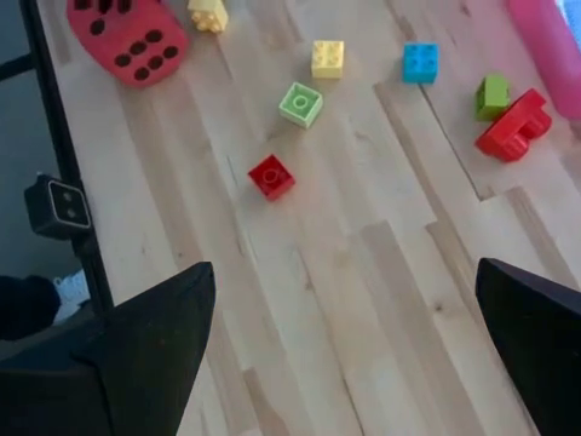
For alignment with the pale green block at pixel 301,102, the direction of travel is left.
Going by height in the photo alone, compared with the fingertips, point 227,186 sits higher.
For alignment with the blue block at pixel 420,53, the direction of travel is right.
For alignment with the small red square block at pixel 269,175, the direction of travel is left.
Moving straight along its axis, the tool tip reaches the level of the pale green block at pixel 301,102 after 12 inches.
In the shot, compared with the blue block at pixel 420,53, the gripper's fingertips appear lower.
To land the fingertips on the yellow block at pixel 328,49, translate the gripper 0 inches to the left, 3 inches up and 13 inches forward.
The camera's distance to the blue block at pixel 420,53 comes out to 15 inches.
